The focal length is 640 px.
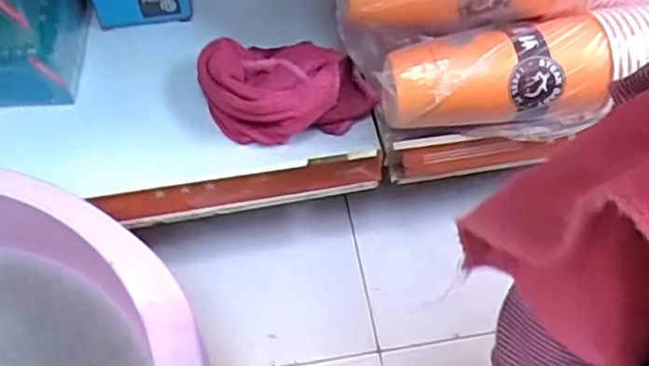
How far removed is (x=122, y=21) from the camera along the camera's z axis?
0.599 meters

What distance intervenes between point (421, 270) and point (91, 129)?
318mm

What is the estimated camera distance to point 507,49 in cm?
48.9

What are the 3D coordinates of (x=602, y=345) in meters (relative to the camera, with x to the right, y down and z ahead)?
(0.118, 0.069, 0.273)

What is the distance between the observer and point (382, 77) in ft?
1.506

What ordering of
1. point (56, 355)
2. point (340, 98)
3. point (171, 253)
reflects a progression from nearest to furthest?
1. point (56, 355)
2. point (340, 98)
3. point (171, 253)

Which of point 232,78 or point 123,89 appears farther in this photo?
point 123,89

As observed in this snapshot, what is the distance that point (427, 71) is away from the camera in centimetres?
46.3

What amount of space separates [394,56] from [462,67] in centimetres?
5.1

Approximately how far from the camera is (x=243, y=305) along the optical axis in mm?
567

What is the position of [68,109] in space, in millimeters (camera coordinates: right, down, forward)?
(-222, -63, 559)

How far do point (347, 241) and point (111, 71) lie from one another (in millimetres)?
263

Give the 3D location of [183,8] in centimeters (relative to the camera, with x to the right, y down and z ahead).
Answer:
(-13.0, -16.0, 59.4)

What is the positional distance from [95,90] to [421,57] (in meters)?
0.293

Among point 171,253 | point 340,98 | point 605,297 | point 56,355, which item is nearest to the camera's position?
point 605,297

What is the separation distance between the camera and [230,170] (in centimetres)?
55.1

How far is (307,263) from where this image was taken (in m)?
0.587

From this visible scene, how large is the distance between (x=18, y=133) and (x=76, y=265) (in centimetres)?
14.7

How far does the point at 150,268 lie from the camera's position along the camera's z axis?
41.1 cm

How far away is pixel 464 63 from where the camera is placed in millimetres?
480

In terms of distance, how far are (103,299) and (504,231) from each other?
336mm

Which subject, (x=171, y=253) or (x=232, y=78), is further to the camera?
(x=171, y=253)

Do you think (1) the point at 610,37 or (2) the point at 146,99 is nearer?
(1) the point at 610,37
